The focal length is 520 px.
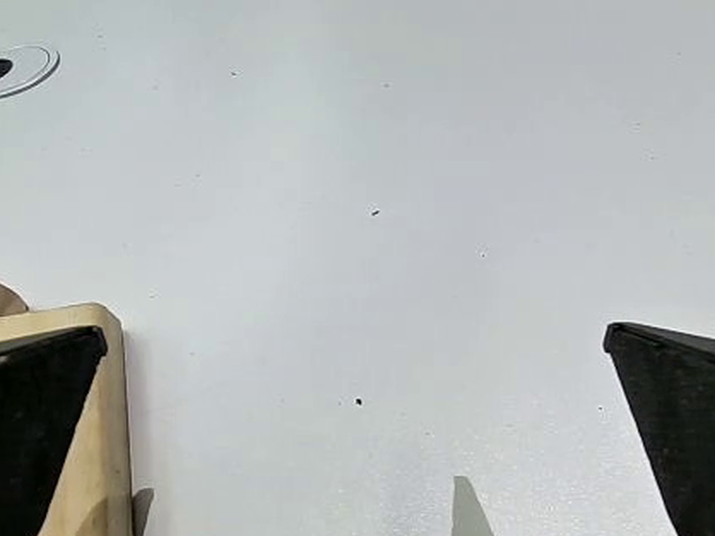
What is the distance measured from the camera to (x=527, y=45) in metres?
0.28

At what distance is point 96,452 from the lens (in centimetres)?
14.2

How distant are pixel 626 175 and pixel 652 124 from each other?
0.04 metres

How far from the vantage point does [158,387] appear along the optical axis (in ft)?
0.57

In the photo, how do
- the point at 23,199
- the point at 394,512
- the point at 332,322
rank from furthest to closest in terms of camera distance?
the point at 23,199 → the point at 332,322 → the point at 394,512

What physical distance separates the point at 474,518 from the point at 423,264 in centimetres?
9.3

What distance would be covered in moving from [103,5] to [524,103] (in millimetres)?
291

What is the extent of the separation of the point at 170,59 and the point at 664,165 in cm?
26.4

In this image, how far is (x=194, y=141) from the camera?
261 millimetres

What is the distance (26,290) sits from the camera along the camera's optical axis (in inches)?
8.20

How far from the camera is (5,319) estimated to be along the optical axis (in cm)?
17.6

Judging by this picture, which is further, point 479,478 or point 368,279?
point 368,279

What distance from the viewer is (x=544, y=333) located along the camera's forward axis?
0.18 meters

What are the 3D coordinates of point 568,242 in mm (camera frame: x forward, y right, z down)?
(201, 80, -9)

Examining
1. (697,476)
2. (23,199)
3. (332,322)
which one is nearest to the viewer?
(697,476)

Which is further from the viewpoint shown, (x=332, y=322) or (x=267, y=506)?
(x=332, y=322)

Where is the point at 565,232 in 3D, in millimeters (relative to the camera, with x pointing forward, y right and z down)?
(205, 80, -13)

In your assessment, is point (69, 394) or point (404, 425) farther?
point (404, 425)

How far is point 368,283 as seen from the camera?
196mm

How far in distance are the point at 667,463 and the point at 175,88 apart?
0.29 metres

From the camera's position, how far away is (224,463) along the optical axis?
0.510 ft

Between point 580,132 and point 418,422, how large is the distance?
6.13 inches

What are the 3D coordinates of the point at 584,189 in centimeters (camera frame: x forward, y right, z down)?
(21.8, 9.2, -3.2)
